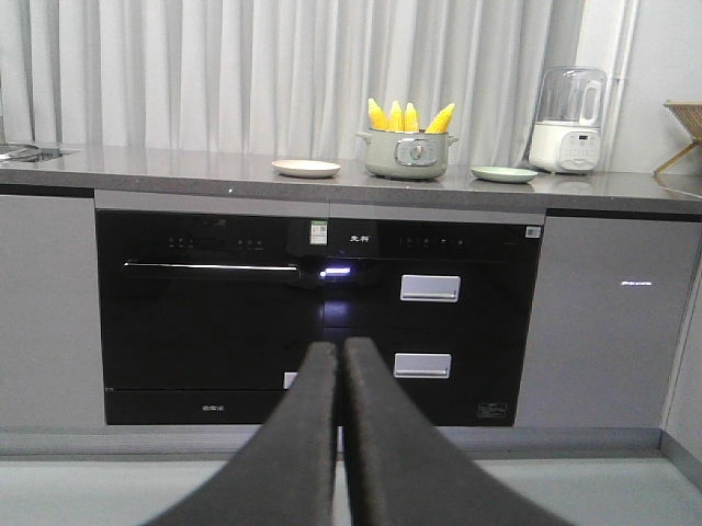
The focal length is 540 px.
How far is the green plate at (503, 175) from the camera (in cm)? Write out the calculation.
Physical size ≈ 17.7 cm
Edge pixels: (474, 175), (536, 175)
Apparent size = 536 - 474 = 62 px
Distance = focal length · physical size / apparent size = 540 · 17.7 / 62 = 154.2 cm
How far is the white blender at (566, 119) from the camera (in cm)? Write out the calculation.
Physical size ≈ 22.2 cm
Edge pixels: (535, 117), (601, 123)
Apparent size = √((601 - 535)² + (123 - 117)²) = 66 px
Distance = focal length · physical size / apparent size = 540 · 22.2 / 66 = 181.6 cm
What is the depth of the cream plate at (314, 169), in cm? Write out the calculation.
Physical size ≈ 17.9 cm
Edge pixels: (273, 169), (339, 169)
Apparent size = 339 - 273 = 66 px
Distance = focal length · physical size / apparent size = 540 · 17.9 / 66 = 146.5 cm
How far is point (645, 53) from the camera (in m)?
1.981
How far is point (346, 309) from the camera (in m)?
1.492
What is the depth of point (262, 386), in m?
1.527
